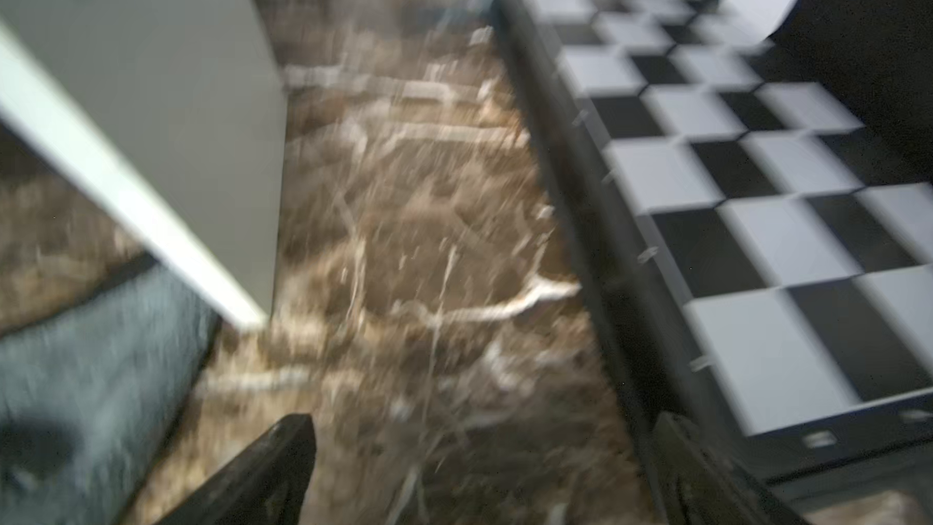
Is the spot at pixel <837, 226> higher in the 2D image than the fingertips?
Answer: Yes
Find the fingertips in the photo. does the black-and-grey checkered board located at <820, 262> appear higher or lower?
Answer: Higher
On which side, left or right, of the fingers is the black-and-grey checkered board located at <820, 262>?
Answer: Right
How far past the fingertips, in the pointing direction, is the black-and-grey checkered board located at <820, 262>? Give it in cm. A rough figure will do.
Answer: Roughly 6 centimeters
